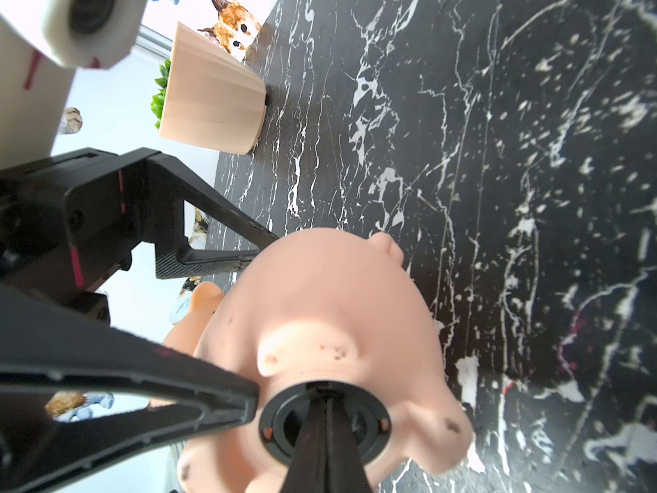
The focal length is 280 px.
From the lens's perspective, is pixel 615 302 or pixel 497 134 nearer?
pixel 615 302

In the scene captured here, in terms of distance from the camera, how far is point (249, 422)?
81 millimetres

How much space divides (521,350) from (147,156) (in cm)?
18.1

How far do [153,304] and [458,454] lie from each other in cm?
69.0

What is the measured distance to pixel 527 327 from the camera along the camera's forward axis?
0.357ft

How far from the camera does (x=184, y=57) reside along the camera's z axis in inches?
12.72

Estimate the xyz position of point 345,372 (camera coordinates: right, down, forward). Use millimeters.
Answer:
(5, 32, 76)

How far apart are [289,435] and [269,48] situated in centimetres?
49.7

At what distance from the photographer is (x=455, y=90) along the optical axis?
0.152 meters

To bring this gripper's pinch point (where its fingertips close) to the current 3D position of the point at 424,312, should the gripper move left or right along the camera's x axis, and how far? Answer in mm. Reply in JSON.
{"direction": "right", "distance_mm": 32}

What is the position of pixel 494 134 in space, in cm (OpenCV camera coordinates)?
(7.9, -5.0, 13.1)

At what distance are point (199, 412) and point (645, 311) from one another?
13.9cm

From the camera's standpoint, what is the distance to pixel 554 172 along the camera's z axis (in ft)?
0.360

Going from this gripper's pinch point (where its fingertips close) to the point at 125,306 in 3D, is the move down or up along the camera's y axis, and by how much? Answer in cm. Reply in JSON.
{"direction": "down", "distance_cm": 6.9}

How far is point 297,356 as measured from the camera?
2.99 inches

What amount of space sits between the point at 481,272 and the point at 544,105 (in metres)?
0.070

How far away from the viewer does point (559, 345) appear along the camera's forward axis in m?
0.100

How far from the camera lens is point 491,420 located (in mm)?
114

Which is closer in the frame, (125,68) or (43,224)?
(43,224)

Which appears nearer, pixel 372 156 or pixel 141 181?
pixel 141 181

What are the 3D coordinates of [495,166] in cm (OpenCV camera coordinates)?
(7.8, -3.5, 12.9)

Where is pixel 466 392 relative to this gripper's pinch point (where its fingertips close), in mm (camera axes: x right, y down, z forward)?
(61, 10, 28)

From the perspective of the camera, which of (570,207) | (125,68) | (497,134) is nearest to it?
(570,207)

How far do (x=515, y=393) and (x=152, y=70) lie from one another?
2.495ft

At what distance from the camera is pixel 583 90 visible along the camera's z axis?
0.106 meters

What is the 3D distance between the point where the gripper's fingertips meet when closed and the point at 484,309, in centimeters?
7.9

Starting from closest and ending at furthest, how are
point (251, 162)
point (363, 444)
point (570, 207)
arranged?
point (363, 444), point (570, 207), point (251, 162)
